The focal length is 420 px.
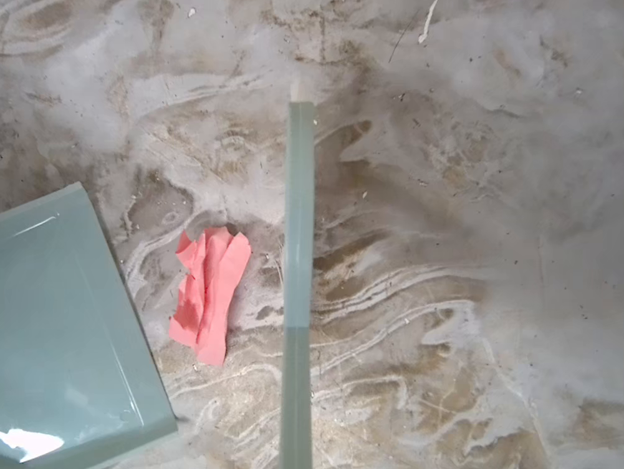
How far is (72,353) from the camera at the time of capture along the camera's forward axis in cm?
21.2

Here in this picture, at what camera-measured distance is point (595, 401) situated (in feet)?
0.675

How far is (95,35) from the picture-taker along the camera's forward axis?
0.698 feet

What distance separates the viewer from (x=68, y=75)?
214 mm

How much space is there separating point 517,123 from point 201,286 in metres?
0.168

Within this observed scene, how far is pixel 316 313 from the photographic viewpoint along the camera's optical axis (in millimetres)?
212

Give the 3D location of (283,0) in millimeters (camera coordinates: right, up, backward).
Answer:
(-14, 100, -208)

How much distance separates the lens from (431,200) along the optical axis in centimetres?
20.7

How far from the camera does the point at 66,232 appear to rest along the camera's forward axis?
214mm

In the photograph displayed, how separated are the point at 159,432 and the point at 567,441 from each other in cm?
21.3

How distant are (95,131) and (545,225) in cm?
22.4

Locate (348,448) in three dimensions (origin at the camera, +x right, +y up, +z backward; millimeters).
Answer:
(19, -106, -213)

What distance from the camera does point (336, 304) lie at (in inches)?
8.32

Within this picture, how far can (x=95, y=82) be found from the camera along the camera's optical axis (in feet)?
0.701

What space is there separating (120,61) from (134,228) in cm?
7.6

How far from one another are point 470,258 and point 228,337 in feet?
0.416

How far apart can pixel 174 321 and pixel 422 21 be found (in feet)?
0.596

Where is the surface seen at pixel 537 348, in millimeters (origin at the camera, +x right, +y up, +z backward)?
(110, -53, -207)
